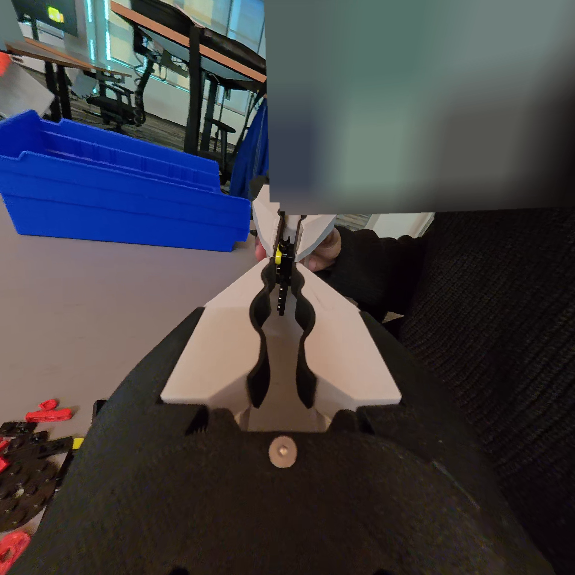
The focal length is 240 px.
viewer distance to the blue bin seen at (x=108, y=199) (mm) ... 298
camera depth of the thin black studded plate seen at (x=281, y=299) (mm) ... 160
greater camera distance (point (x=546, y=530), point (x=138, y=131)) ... point (x=138, y=131)
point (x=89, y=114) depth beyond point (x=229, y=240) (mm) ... 3189
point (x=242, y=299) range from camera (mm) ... 101
